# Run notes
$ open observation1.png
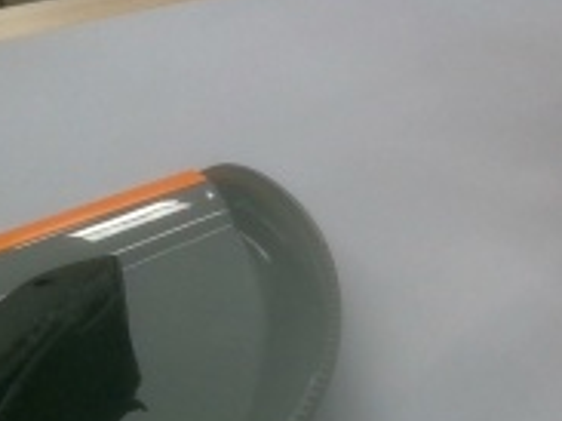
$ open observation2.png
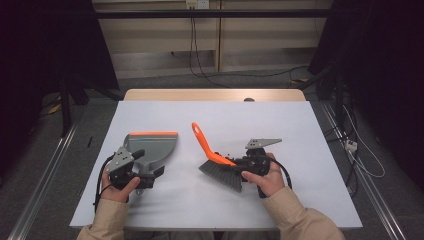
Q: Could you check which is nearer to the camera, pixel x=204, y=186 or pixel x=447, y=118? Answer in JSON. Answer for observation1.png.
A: {"value": "pixel x=204, y=186"}
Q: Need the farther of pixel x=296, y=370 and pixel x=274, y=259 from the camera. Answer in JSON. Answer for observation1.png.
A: {"value": "pixel x=274, y=259"}
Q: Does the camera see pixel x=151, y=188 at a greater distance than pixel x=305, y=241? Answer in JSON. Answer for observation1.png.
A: {"value": true}
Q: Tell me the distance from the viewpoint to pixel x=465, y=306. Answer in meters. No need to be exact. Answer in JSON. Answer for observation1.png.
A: {"value_m": 0.21}
